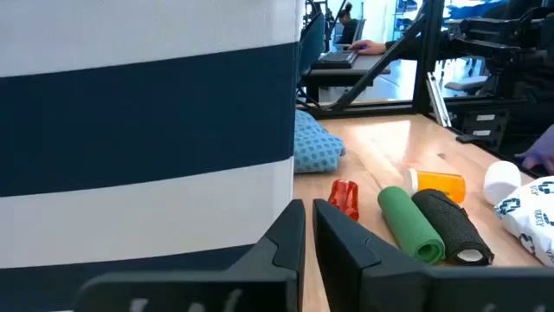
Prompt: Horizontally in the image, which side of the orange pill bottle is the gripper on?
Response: left

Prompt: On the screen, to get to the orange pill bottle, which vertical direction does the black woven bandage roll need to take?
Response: up

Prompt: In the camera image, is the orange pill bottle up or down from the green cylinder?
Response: up

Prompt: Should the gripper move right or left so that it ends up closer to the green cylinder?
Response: right

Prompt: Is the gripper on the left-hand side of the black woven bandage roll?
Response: yes

